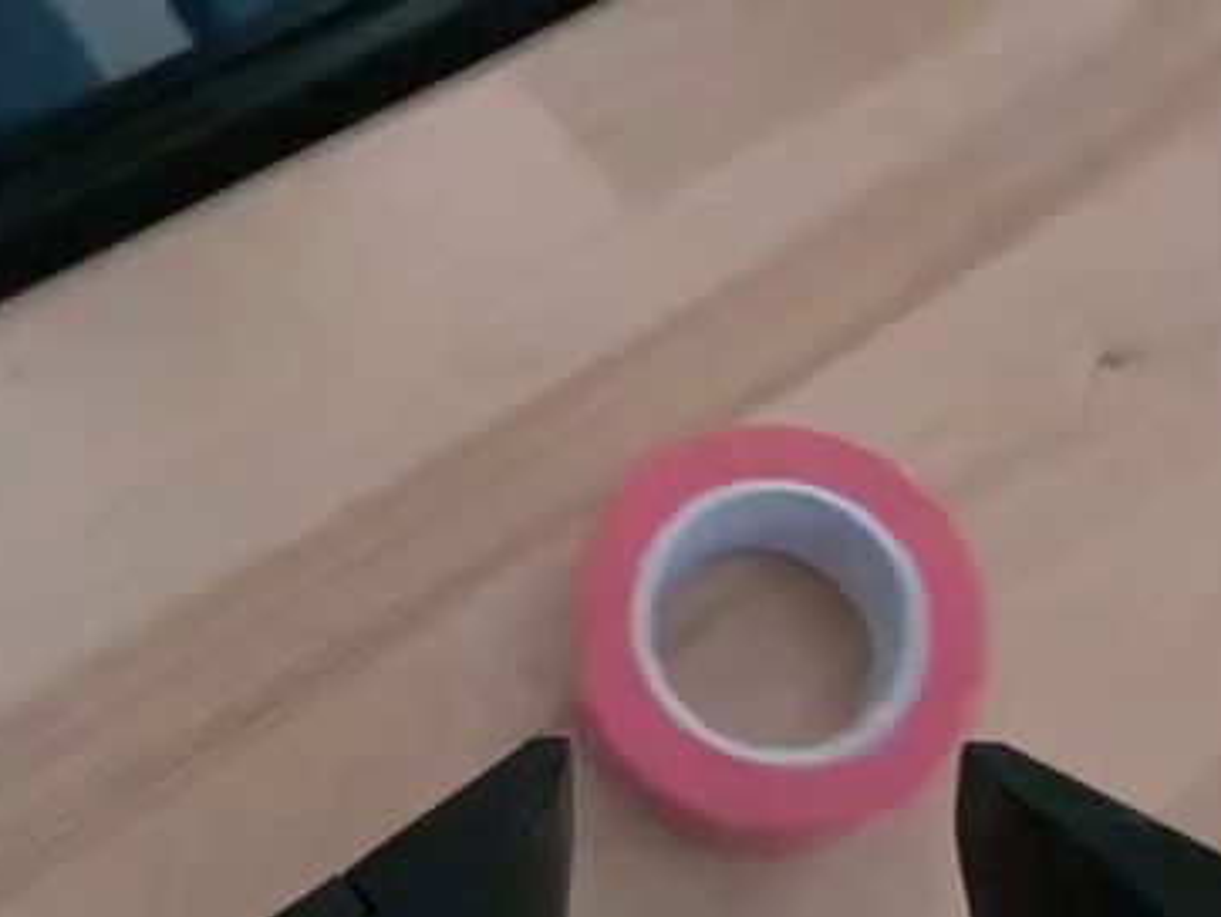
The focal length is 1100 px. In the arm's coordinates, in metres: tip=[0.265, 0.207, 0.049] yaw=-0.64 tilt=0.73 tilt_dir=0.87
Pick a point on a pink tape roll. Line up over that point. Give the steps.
Pink tape roll: pixel (763, 487)
Going straight down, the gripper lands at: (737, 844)
Gap right in the picture ~ 0.004 m
Gap up in the picture ~ 0.049 m
Picture right, in the arm's axes = (cos(yaw), sin(yaw)) = (cos(-0.64), sin(-0.64)) = (0.802, -0.597)
Picture up, in the arm's axes = (-sin(yaw), cos(yaw)) = (0.597, 0.802)
Move = gap right * picture right + gap up * picture up = 0.004 * (0.802, -0.597) + 0.049 * (0.597, 0.802) = (0.032, 0.037) m
Target = tip + move = (0.265, 0.207) + (0.032, 0.037) = (0.297, 0.244) m
Distance to move = sqrt(0.032**2 + 0.037**2) = 0.049 m
Lined up before the move (within 0.02 m)? 0.049 >= 0.02, so no
